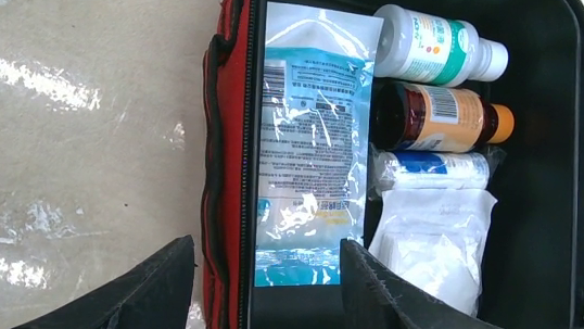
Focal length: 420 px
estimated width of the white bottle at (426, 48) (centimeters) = 4
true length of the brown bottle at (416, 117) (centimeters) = 10
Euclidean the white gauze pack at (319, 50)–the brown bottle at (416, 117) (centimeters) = 7
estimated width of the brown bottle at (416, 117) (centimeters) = 4
